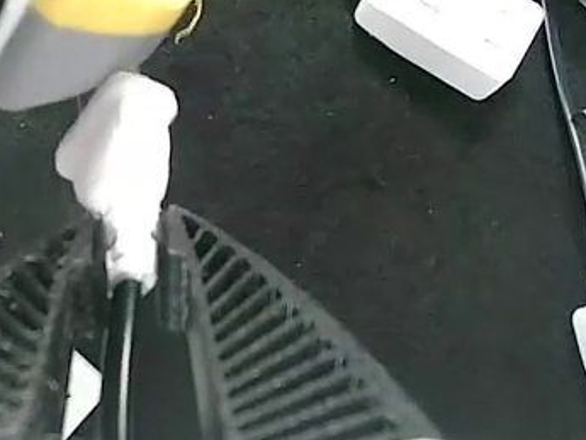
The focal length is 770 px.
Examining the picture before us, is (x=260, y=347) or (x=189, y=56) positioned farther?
(x=189, y=56)

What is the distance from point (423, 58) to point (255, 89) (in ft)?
0.168

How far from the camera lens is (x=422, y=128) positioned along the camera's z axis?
0.245 metres

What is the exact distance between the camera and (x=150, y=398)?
0.217m

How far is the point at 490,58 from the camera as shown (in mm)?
229

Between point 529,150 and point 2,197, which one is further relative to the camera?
point 529,150

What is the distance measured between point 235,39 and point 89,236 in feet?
0.421

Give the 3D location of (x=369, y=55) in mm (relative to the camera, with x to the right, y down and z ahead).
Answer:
(24, -52, 243)

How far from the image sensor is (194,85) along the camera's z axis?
229mm

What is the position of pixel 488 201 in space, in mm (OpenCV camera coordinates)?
(59, -6, 247)

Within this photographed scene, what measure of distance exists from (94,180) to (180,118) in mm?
92

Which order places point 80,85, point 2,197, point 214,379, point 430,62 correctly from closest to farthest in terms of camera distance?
point 214,379 → point 80,85 → point 2,197 → point 430,62

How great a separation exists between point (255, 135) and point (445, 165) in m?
0.060

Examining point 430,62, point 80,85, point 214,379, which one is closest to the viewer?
point 214,379

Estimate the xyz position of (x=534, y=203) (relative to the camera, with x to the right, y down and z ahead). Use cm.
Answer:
(7.3, -0.6, 25.0)

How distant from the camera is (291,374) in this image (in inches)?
3.82

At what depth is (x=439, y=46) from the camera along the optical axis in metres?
0.229

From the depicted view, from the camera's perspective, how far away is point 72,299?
10.8cm

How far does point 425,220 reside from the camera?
0.794ft

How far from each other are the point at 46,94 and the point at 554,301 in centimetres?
17.8

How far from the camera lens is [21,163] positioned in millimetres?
216

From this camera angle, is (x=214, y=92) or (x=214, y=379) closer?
(x=214, y=379)

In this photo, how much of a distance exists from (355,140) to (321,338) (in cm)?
14.3
